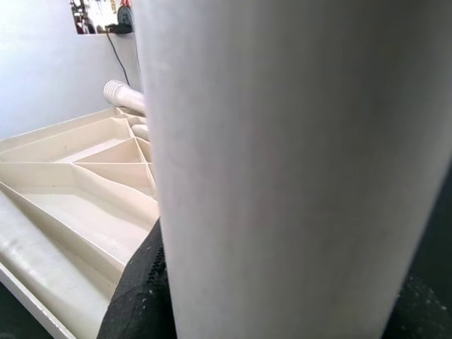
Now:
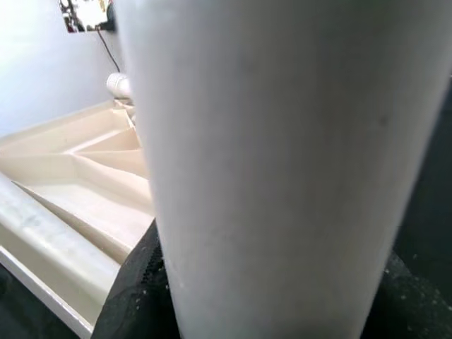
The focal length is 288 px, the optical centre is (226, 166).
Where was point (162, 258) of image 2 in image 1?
on the gripper
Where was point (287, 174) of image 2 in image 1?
out of view
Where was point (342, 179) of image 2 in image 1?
out of view
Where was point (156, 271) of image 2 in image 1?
on the gripper
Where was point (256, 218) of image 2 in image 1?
out of view
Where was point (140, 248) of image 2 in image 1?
on the gripper
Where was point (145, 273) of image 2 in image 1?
on the gripper
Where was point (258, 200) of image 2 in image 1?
out of view
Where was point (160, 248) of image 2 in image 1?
on the gripper
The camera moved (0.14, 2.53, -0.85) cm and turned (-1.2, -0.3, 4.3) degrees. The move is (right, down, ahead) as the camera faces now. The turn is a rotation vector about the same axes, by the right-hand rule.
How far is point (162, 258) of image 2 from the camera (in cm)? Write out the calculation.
Match in image 1: it moves with the camera, so can't triangulate
Estimated depth: about 6.4 cm
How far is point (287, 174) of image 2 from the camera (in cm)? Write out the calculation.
Match in image 1: out of view, so can't triangulate
Estimated depth: about 5.1 cm
